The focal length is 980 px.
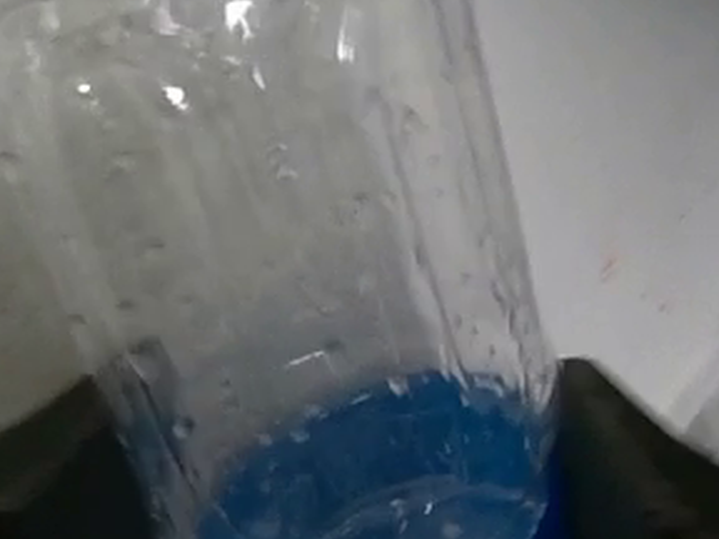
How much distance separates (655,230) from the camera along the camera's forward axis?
21.2 cm

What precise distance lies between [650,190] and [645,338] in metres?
0.033

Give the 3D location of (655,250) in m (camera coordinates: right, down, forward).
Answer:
(0.065, -0.004, 0.213)

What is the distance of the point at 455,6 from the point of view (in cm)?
17.6

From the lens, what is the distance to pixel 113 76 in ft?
0.434

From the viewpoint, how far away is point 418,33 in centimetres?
16.3

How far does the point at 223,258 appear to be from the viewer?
134mm

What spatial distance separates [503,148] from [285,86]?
0.196 ft

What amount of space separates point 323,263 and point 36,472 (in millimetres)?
55

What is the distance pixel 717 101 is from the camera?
8.55 inches

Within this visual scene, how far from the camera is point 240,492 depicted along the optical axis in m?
0.120

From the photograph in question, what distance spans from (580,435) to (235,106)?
0.211ft

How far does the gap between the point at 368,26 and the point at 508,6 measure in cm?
4.1

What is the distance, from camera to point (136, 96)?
13.2 centimetres

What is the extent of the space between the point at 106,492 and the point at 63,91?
54 mm

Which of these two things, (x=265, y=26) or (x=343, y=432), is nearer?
(x=343, y=432)

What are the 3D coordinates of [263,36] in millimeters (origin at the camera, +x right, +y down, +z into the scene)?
(-14, -33, 141)

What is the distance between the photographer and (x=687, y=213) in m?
0.217

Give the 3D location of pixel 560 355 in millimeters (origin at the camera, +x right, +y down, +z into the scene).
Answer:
(42, 18, 203)

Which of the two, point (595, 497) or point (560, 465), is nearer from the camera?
point (595, 497)
